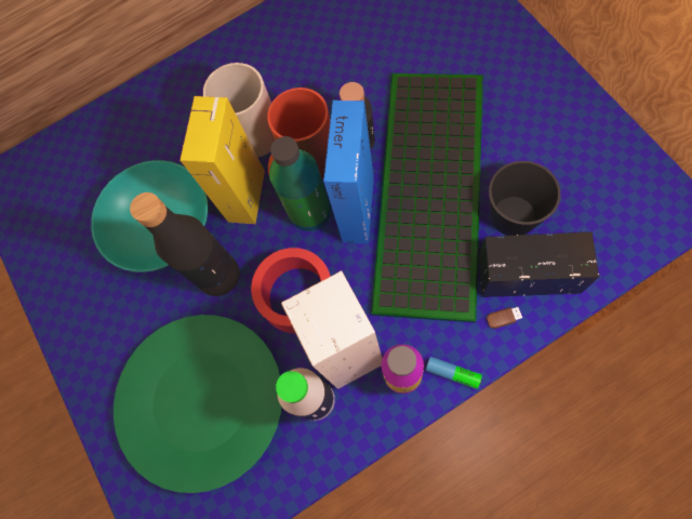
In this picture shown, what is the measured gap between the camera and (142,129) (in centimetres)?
87.0

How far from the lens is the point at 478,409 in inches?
54.50

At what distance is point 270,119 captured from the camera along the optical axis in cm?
72.7

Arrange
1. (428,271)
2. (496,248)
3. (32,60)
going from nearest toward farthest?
(496,248) → (428,271) → (32,60)

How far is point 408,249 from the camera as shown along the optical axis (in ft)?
2.459

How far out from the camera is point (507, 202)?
2.524 ft

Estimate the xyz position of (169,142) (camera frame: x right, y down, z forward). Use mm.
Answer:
(-261, -174, 858)

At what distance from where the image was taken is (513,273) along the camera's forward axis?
26.28 inches

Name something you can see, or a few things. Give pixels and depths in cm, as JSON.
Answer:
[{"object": "battery", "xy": [454, 372], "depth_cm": 69.4}, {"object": "keyboard", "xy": [430, 199], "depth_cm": 77.1}, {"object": "box", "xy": [349, 171], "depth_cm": 60.1}, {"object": "bottle", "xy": [187, 245], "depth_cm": 62.8}]

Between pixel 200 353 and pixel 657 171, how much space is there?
2.117 feet

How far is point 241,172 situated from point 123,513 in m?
0.437

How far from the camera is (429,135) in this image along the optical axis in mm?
801

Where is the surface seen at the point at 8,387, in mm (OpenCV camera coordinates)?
(-886, 336, 1521)

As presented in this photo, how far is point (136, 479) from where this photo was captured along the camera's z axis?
27.94 inches

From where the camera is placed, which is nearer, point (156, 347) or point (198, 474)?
point (198, 474)

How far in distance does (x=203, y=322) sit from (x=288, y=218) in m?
0.180

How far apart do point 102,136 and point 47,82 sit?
0.333ft

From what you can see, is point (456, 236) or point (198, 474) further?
point (456, 236)
